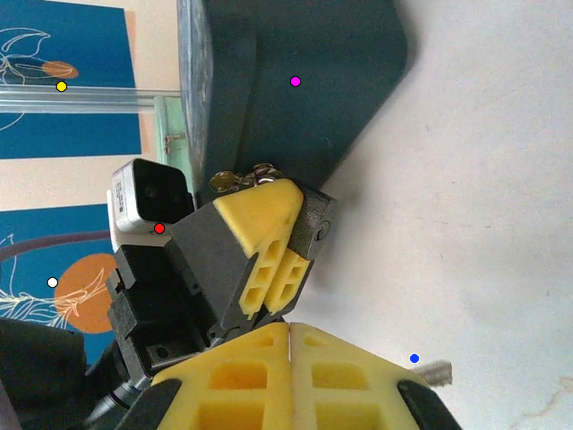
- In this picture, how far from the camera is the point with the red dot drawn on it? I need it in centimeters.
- roughly 20.8 centimeters
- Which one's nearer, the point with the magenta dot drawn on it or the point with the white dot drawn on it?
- the point with the magenta dot drawn on it
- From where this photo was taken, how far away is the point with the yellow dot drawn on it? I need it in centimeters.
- roughly 72.2 centimeters
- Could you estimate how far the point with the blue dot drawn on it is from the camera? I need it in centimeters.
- roughly 15.5 centimeters
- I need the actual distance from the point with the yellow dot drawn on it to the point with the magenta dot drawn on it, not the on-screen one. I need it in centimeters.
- roughly 78.6 centimeters
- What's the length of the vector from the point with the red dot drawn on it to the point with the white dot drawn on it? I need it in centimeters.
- roughly 64.2 centimeters
